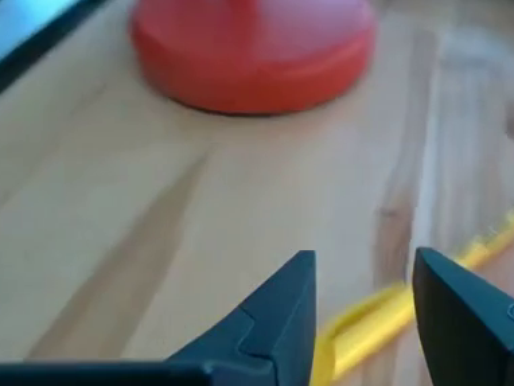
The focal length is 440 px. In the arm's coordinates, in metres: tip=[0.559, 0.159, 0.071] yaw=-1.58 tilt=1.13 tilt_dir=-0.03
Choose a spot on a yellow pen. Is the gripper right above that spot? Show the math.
Yellow pen: at (384, 322)
Going straight down, the gripper lands at: (343, 366)
Gap right in the image ≈ 0.016 m
Gap up in the image ≈ 0.016 m
Image right, in the arm's axes = (cos(yaw), sin(yaw)) = (cos(-1.58), sin(-1.58)) = (-0.009, -1.000)
Image up, in the arm's axes = (-sin(yaw), cos(yaw)) = (1.000, -0.009)
Move = gap right × image right + gap up × image up = 0.016 × (-0.009, -1.000) + 0.016 × (1.000, -0.009) = (0.016, -0.016) m
New position = tip + move = (0.559, 0.159) + (0.016, -0.016) = (0.575, 0.143) m
Distance to move = √(0.016² + (-0.016)²) = 0.023 m
Lined up (within 0.02 m)? 0.023 ≥ 0.02, so no
